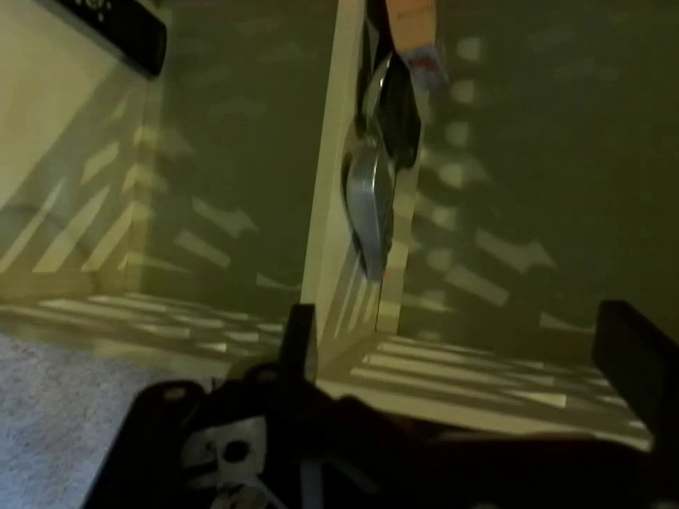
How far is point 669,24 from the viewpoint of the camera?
473 millimetres

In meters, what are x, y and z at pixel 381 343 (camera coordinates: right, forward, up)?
(0.039, 0.483, -0.084)

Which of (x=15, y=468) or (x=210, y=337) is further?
(x=15, y=468)

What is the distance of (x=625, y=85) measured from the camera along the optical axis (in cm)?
48.4

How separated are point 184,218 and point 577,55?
45.2 centimetres

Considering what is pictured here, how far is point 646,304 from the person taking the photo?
0.48 m

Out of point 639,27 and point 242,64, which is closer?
point 639,27

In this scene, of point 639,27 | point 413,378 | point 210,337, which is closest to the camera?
point 413,378

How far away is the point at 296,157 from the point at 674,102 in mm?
374

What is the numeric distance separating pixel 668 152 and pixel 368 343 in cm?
33.2

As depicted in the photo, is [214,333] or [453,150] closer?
[214,333]

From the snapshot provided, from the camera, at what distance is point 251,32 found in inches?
23.18

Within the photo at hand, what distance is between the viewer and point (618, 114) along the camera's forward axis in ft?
1.59

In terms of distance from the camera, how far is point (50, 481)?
4.090 ft

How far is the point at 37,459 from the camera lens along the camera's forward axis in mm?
1210

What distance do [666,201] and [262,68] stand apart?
43.7 centimetres

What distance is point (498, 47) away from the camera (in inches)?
20.28

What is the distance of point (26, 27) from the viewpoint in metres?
0.46

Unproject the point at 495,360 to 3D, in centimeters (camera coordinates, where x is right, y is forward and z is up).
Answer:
(14.1, 46.2, -9.6)

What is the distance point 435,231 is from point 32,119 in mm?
393

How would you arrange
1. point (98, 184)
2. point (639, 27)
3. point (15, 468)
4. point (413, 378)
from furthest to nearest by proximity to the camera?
point (15, 468) > point (98, 184) > point (639, 27) > point (413, 378)

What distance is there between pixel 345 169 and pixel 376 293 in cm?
19.9

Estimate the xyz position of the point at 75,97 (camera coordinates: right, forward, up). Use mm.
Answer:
(-260, 526, 155)
